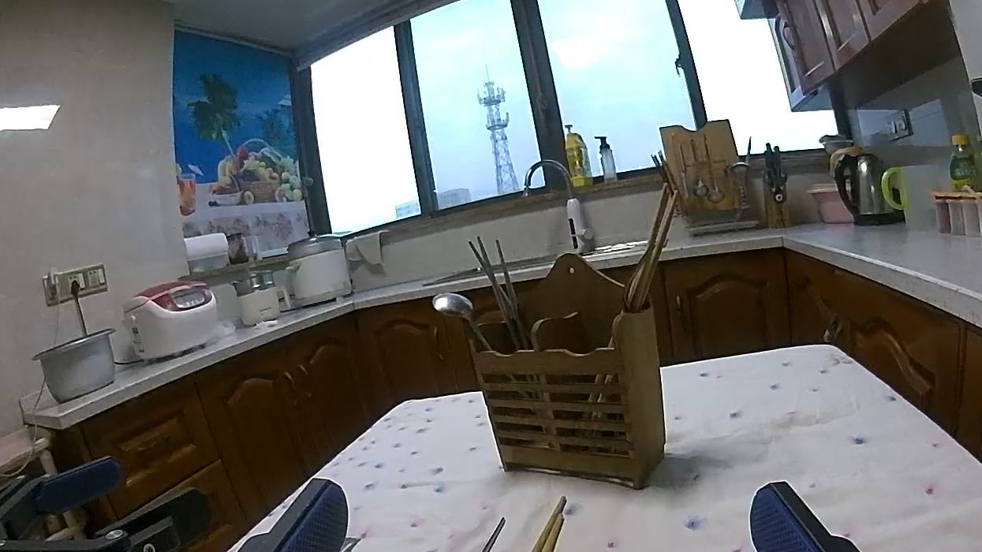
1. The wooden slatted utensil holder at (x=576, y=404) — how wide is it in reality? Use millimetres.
158
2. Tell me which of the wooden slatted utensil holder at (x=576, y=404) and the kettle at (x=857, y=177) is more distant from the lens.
kettle
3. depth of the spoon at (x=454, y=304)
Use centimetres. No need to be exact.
43
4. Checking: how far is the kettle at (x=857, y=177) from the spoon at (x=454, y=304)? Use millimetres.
1379
